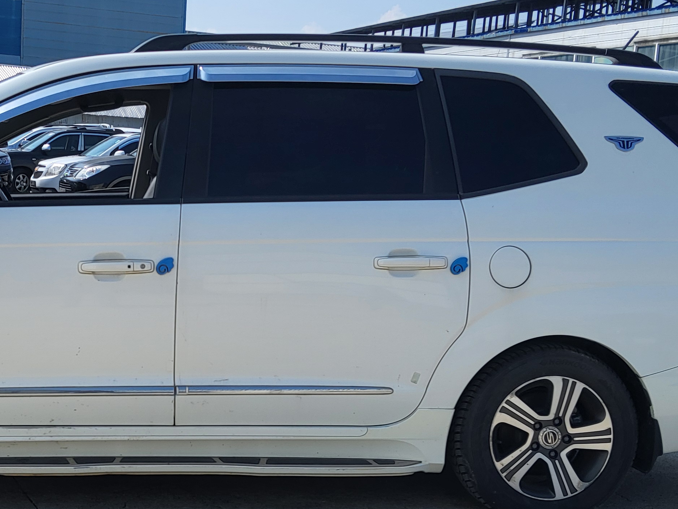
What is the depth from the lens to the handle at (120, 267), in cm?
385.9
